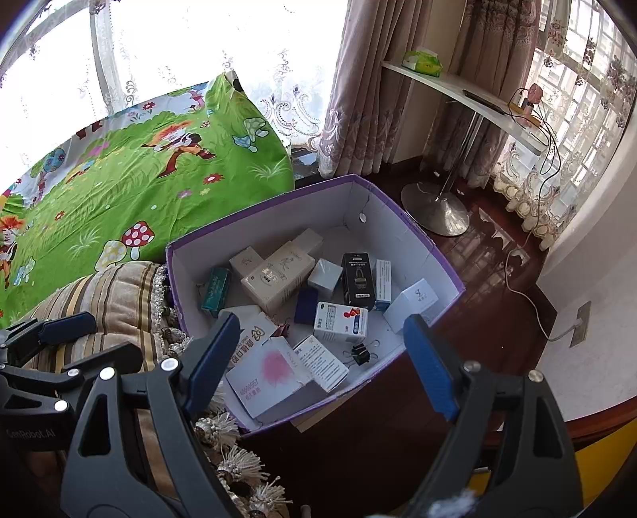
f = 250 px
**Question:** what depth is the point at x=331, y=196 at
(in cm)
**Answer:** ~38.2 centimetres.

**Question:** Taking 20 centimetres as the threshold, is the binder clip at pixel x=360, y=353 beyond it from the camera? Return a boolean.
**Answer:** True

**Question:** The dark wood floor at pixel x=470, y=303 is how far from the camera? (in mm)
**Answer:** ~966 millimetres.

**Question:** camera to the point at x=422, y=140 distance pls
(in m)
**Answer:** ~1.356 metres.

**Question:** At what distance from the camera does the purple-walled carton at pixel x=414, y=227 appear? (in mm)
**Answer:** ~318 millimetres.

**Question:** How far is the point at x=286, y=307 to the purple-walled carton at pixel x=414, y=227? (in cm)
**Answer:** ~21.3 centimetres.

